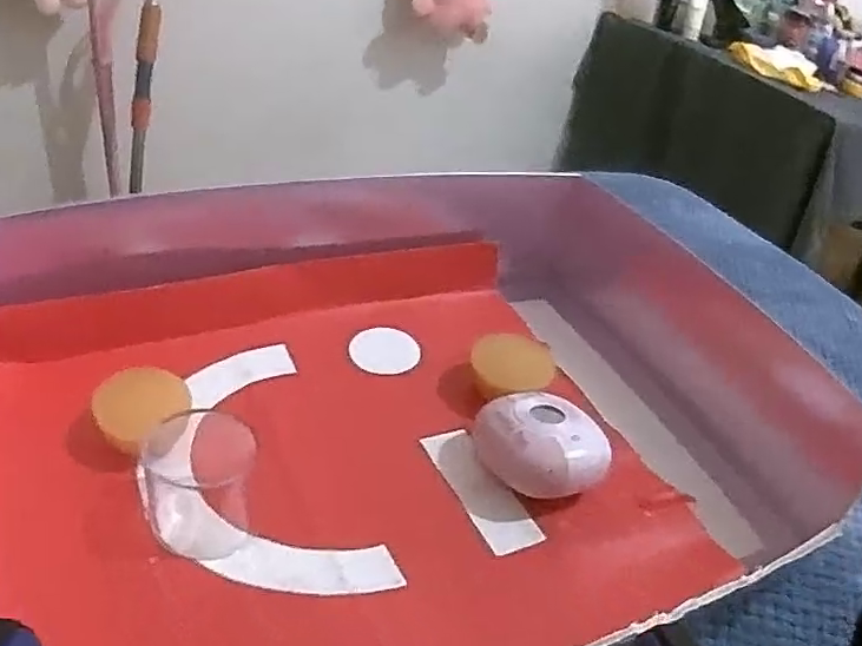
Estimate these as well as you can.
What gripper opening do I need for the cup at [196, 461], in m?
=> roughly 0.037 m
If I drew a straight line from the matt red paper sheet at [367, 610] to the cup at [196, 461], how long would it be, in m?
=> About 0.073 m apart.
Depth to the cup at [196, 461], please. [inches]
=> I'd say 9.3 in.
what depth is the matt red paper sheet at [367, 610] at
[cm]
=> 22.4 cm, roughly.
